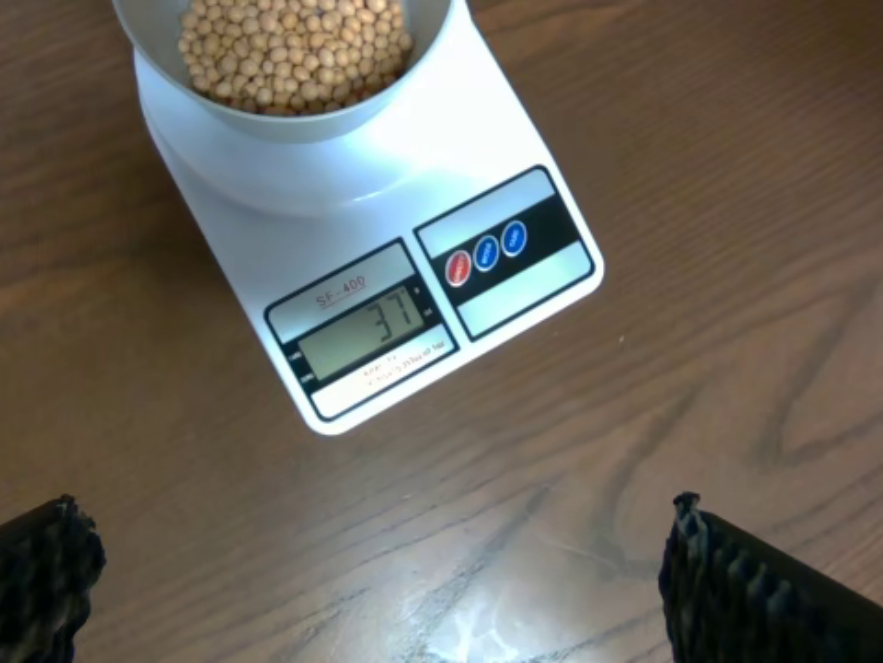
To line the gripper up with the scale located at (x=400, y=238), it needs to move 6 mm right.
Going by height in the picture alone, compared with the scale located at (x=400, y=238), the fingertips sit lower.
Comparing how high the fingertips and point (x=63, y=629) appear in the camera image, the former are higher.
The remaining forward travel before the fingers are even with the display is 162 mm.
